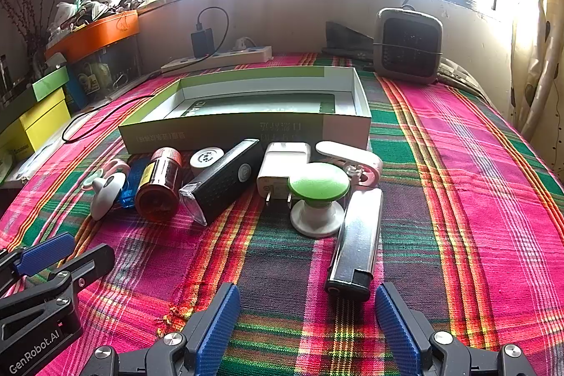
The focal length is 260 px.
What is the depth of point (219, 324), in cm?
8.8
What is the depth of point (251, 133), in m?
0.199
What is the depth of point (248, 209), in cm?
16.5
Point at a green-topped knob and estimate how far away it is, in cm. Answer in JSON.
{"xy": [317, 203], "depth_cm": 13.7}
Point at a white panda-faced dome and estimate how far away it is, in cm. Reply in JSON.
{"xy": [106, 189], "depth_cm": 15.2}
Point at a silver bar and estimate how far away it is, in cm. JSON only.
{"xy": [357, 243], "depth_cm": 13.5}
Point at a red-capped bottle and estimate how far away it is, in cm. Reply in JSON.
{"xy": [159, 184], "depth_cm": 13.9}
